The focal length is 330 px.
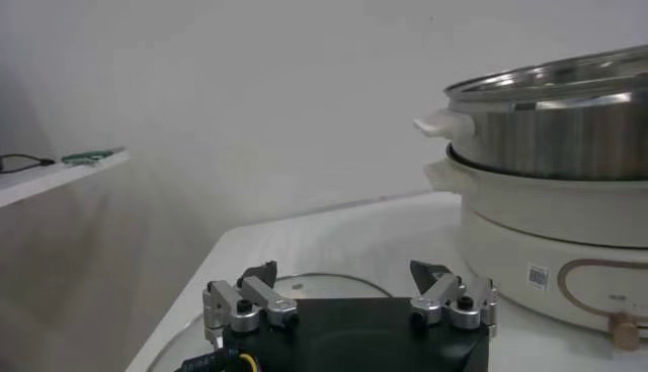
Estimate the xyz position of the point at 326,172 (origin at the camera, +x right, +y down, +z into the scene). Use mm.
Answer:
(-1, -35, 687)

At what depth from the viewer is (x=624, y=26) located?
593mm

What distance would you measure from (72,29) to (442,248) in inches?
29.87

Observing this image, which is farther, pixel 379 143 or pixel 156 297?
pixel 156 297

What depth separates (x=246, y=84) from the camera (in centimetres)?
63.6

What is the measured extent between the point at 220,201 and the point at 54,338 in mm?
587

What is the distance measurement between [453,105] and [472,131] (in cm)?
4.3

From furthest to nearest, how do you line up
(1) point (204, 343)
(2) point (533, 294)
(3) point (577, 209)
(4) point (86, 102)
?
(4) point (86, 102) > (1) point (204, 343) > (2) point (533, 294) > (3) point (577, 209)

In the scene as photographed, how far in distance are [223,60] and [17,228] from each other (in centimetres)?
61.3

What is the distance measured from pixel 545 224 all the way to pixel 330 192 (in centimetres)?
45.6

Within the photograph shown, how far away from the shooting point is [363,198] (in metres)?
0.703

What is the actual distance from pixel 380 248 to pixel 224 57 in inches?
17.71

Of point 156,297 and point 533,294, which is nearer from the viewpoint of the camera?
point 533,294

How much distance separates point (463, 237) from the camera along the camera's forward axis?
0.410 m

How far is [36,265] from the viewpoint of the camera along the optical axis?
768 millimetres

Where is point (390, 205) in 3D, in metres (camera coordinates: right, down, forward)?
(0.127, 0.033, 0.668)

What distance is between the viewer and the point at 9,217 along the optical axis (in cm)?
73.3

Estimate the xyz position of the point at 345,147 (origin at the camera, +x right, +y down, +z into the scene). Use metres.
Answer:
(0.037, -0.085, 0.670)

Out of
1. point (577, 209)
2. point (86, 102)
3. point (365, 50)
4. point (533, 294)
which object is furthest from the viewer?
point (86, 102)

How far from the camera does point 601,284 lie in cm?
26.4

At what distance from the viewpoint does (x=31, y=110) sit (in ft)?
2.172

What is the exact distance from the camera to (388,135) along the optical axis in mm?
660

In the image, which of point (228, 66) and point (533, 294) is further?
point (228, 66)
